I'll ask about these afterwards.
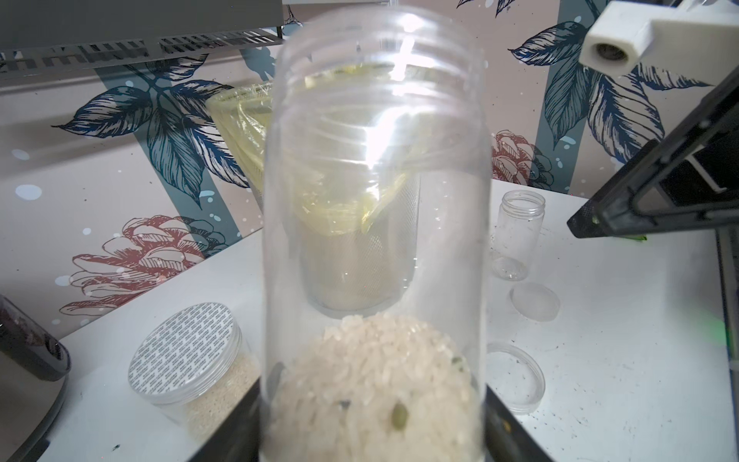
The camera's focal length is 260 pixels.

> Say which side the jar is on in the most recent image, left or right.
right
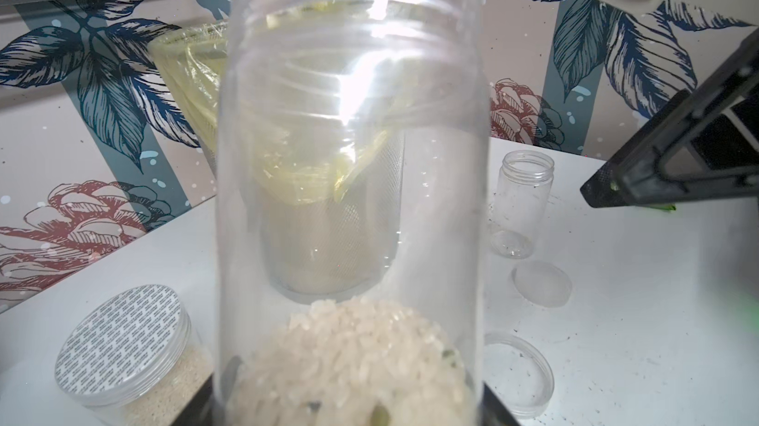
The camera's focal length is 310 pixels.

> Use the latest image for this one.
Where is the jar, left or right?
right
